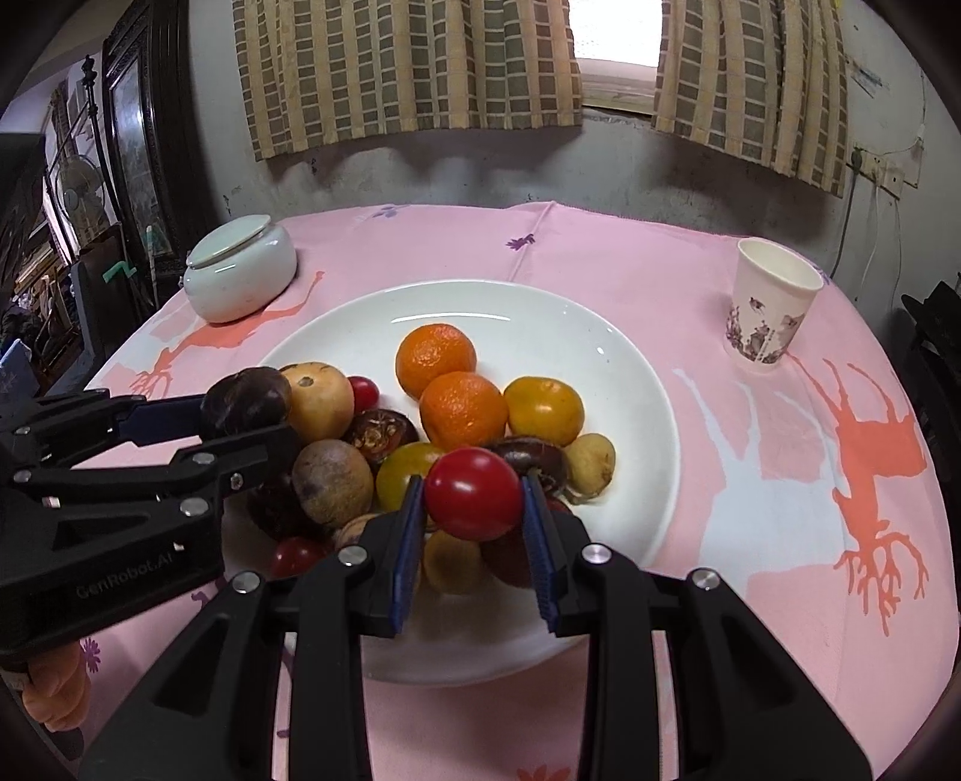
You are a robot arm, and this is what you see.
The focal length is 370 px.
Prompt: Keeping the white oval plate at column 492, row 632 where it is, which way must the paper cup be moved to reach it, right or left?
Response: Left

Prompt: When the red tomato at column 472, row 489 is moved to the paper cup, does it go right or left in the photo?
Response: Right

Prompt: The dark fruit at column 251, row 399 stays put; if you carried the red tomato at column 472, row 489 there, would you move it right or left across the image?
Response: Left

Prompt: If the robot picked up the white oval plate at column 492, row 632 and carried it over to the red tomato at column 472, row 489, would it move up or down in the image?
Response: Up

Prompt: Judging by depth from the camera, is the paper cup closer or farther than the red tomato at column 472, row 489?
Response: Farther

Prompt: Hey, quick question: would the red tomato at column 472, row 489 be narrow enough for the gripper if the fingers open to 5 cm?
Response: Yes

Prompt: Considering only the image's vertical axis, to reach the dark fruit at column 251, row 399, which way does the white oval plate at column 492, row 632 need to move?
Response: Up

